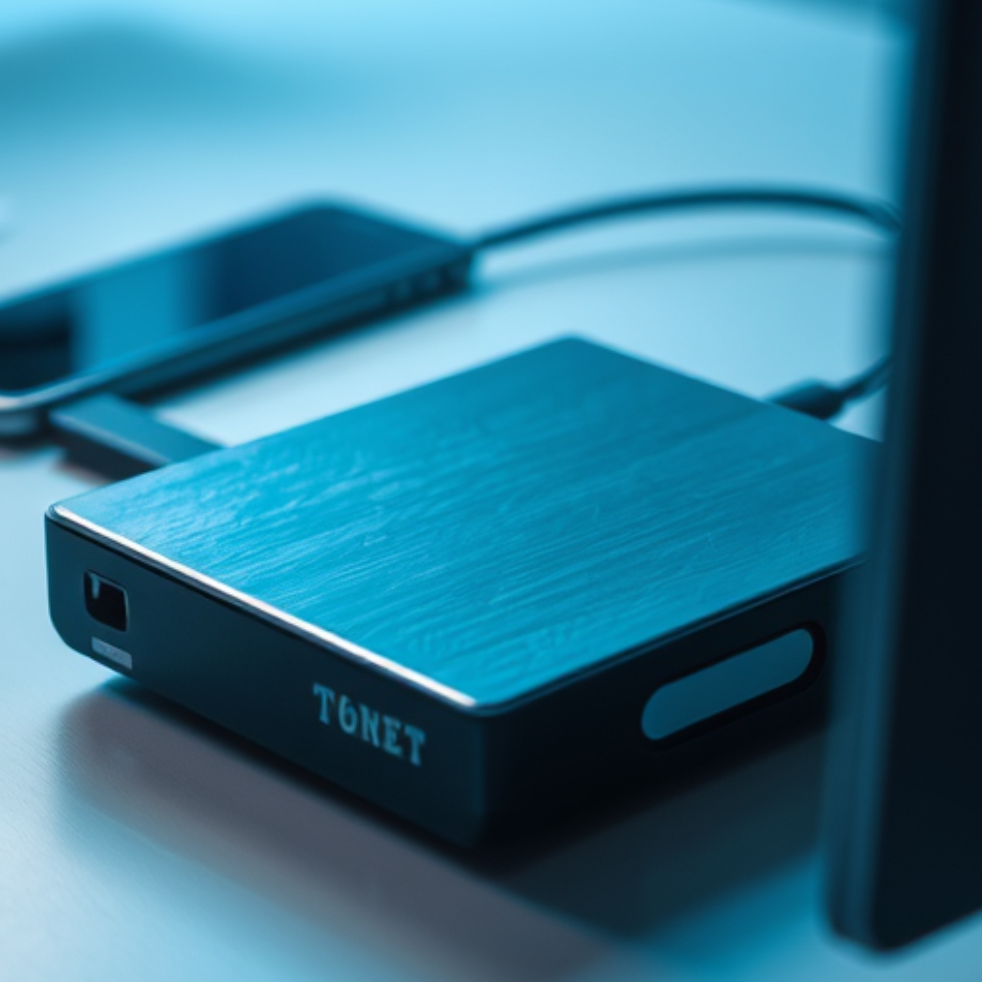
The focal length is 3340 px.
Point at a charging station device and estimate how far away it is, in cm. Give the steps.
Pixel: (487, 587)
Endpoints: (53, 613), (862, 552)
Span in pixels = sqrt((862 - 53)^2 + (613 - 552)^2) = 811 px
Actual span: about 13.4 cm
Distance from the camera = focal length * actual span / span in pixels = 3340 * 13.4 / 811 = 55.2 cm
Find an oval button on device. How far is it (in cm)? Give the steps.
Pixel: (727, 684)
Endpoints: (642, 725), (812, 644)
Span in pixels = sqrt((812 - 642)^2 + (725 - 644)^2) = 188 px
Actual span: about 3.1 cm
Distance from the camera = focal length * actual span / span in pixels = 3340 * 3.1 / 188 = 55.1 cm
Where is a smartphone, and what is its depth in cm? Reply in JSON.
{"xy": [161, 316], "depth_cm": 70.4}
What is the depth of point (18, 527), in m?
0.641
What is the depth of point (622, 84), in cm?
87.1
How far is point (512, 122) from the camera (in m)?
0.844
